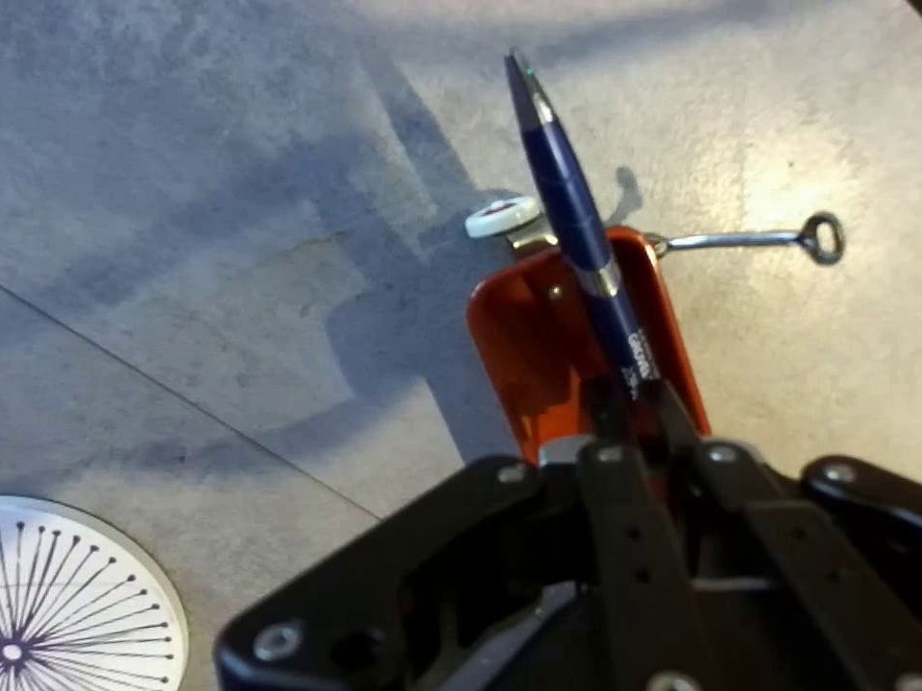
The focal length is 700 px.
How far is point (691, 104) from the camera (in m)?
0.203
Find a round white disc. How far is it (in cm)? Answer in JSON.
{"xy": [30, 603], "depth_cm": 21.8}
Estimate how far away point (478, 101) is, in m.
0.196
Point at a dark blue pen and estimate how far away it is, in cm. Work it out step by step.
Location: (559, 178)
Edge pixels: (554, 231), (598, 214)
Size in the image = sqrt((598 - 554)^2 + (231 - 214)^2) = 47 px
Physical size: about 1.1 cm
Depth = focal length * physical size / size in the image = 700 * 1.1 / 47 = 16.4 cm
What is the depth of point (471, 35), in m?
0.191
